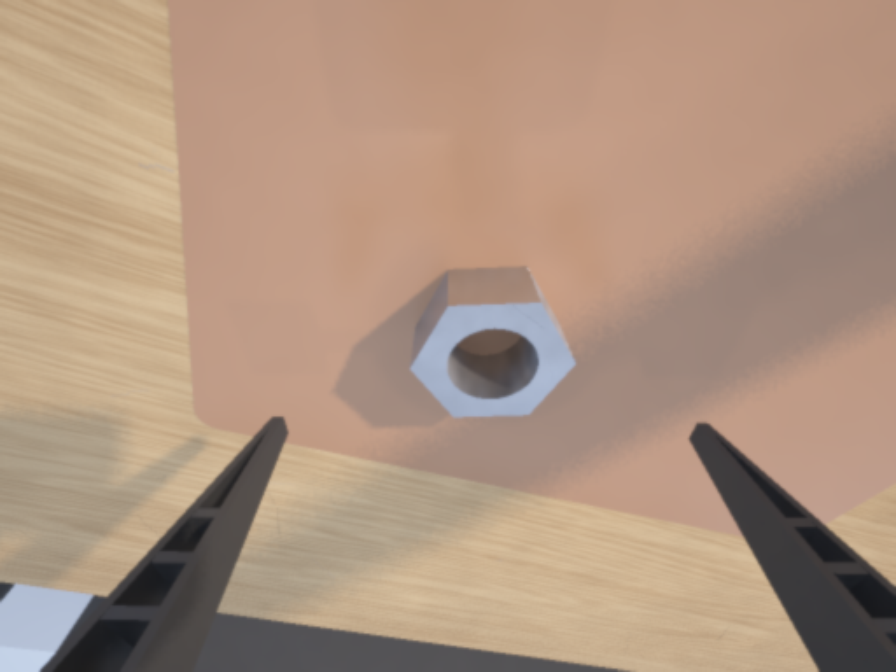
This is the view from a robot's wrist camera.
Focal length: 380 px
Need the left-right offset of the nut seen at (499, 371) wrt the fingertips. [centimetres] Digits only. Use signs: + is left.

-0.6

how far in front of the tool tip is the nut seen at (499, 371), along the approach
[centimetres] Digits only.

2.7

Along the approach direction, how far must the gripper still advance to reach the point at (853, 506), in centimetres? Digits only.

4.1

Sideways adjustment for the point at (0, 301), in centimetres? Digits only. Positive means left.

14.5

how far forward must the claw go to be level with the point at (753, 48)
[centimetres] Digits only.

3.4

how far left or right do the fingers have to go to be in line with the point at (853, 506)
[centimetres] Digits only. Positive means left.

-17.8

